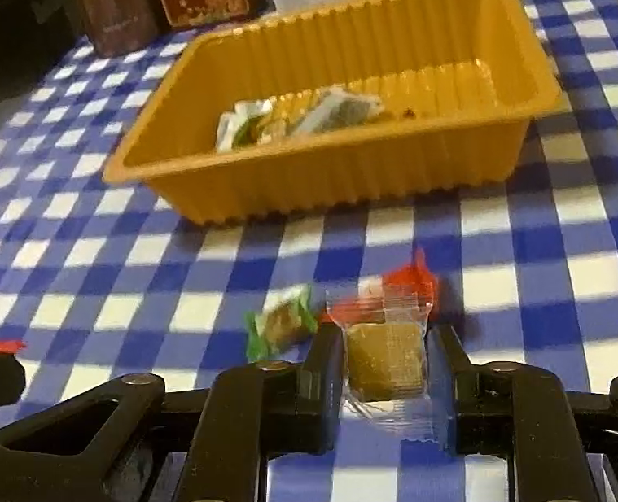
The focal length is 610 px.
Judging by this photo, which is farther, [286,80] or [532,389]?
[286,80]

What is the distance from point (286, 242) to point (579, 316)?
181mm

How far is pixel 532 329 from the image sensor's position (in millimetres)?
274

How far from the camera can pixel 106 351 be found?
34.5 centimetres

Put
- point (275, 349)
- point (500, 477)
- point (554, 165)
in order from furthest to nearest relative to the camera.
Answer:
point (554, 165), point (275, 349), point (500, 477)

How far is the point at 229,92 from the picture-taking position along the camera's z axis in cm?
51.8

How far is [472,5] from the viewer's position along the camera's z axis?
0.444 meters

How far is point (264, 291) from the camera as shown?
35.0 cm

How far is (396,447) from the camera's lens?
0.252 m

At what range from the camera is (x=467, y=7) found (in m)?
0.446

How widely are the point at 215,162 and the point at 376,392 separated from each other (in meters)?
0.240

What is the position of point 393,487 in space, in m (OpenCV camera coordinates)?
(0.033, 0.099, 0.237)

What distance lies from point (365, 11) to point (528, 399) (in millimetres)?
442

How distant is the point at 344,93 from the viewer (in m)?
0.442

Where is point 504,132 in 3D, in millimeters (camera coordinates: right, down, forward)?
(107, -65, 317)

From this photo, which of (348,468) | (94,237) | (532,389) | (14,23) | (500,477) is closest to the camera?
(532,389)

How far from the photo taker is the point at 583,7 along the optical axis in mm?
497

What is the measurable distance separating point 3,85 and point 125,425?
1104 mm

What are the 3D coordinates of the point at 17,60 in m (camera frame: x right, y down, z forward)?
(-0.527, -0.320, 0.954)

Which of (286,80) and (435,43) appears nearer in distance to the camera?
(435,43)

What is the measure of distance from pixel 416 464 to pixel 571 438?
185mm

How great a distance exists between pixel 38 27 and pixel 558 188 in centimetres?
89.8

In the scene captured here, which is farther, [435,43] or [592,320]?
[435,43]
